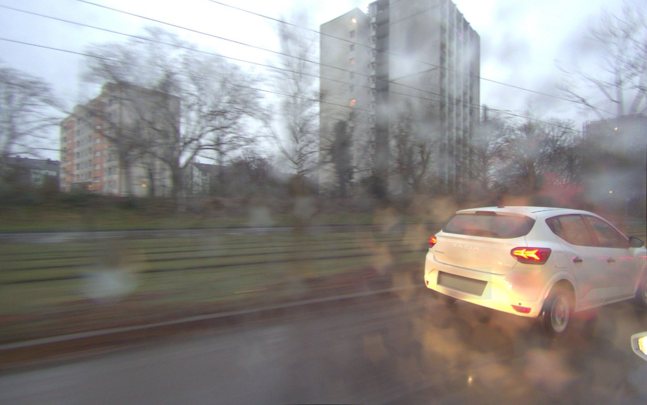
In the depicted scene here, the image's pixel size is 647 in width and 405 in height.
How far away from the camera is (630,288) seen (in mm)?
4828

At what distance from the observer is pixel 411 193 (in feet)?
124

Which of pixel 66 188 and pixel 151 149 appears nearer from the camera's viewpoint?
pixel 66 188

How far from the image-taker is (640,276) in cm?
480

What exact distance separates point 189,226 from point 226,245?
452 inches

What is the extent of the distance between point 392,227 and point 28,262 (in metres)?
16.2

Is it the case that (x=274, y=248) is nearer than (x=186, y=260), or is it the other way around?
(x=186, y=260)

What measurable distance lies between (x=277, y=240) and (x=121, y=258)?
18.1ft

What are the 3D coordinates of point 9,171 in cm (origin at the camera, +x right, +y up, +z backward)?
(-2024, 205, -2124)

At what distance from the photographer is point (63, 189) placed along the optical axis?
2213 cm

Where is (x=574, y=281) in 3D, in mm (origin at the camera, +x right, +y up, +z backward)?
(3058, -900, -4084)

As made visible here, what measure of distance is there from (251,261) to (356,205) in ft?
79.9

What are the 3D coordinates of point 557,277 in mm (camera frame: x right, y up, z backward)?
(2723, -822, -3895)

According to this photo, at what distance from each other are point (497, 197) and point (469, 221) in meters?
45.8

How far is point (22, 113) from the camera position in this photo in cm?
3042

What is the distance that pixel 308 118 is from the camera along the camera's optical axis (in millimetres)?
5698

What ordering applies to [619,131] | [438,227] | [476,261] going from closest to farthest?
[476,261] → [438,227] → [619,131]

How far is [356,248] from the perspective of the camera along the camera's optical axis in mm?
10192

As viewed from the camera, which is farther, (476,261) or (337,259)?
(337,259)

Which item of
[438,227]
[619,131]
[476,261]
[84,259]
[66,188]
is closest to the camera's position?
[476,261]

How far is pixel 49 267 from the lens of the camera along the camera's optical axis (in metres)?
6.87

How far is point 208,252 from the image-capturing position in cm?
912

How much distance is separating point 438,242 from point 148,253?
7.95 metres
